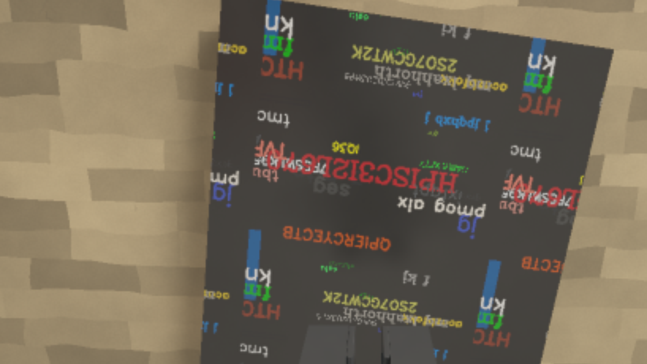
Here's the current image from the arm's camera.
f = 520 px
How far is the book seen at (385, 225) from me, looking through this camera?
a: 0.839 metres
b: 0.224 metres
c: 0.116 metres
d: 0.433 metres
b
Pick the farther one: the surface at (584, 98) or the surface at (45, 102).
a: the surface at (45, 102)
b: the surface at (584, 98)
a
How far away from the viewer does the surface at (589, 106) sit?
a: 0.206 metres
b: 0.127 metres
a
